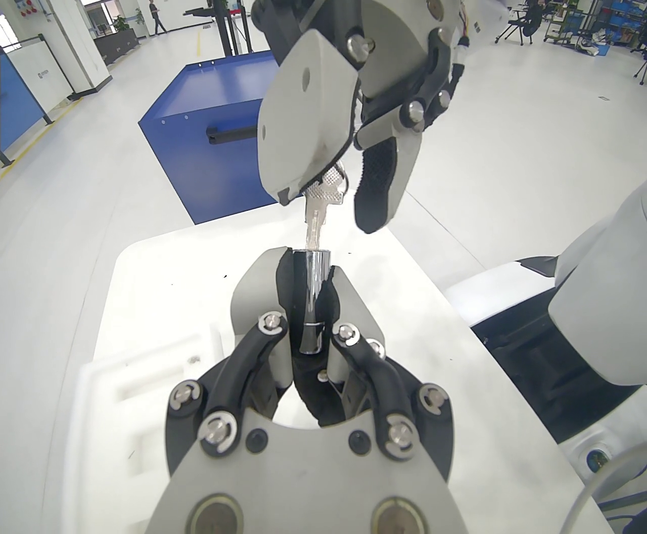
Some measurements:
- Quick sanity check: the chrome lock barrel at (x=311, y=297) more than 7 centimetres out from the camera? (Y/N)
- Y
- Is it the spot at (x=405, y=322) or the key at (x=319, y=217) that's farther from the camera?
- the spot at (x=405, y=322)
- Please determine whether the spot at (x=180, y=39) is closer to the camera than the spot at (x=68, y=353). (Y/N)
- N
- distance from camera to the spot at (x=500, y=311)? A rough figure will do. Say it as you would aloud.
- sixty-four centimetres
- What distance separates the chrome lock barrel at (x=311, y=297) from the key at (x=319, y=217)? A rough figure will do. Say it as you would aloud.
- four centimetres
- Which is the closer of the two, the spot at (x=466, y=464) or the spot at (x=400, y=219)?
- the spot at (x=466, y=464)
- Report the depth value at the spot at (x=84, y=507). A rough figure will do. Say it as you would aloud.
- twenty-three centimetres
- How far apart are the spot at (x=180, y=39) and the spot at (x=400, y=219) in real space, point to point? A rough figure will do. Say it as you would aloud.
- seven hundred sixteen centimetres
